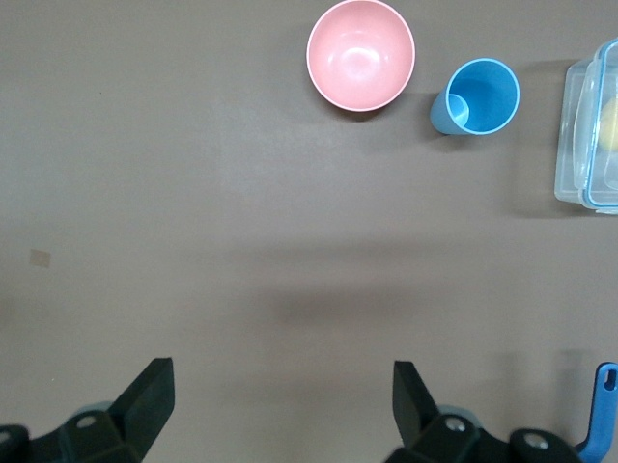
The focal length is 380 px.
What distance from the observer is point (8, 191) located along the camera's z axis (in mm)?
545

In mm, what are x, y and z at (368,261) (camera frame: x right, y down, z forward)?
(84, 43, 551)

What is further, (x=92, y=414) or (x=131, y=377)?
(x=131, y=377)

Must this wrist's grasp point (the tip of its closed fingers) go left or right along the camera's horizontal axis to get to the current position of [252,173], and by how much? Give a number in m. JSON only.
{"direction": "left", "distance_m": 0.074}

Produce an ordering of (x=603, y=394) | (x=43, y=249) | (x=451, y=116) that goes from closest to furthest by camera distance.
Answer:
1. (x=451, y=116)
2. (x=603, y=394)
3. (x=43, y=249)

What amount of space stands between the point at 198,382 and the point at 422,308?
362mm

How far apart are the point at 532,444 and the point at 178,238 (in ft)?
1.718

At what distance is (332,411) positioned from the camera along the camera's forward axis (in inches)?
22.84

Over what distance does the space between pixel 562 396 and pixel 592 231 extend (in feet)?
0.849

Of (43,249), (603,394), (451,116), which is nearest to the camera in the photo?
(451,116)

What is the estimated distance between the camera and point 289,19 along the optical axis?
1.681 ft

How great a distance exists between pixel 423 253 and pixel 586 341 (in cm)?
28.9

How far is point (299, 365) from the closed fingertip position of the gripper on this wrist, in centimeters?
43.2

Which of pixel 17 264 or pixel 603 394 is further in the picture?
pixel 17 264

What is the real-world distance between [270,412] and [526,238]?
46.9 centimetres

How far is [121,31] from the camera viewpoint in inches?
20.34

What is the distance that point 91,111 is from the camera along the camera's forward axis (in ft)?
1.738

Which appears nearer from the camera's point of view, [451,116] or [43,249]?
[451,116]

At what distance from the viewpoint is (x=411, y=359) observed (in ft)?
1.865

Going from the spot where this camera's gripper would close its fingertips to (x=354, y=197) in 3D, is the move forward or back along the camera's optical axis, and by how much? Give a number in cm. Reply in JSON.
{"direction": "forward", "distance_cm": 37.7}

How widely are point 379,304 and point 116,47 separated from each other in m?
0.527

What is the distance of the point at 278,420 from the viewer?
58.3 cm

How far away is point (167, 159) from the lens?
0.537m

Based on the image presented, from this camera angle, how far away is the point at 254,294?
559 millimetres

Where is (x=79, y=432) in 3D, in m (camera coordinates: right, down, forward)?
(-0.063, 0.054, 0.100)

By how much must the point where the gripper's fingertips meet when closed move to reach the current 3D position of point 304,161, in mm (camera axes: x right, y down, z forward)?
(1, -162, 371)

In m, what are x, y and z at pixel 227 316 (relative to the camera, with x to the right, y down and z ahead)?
(-0.127, 0.127, 0.564)
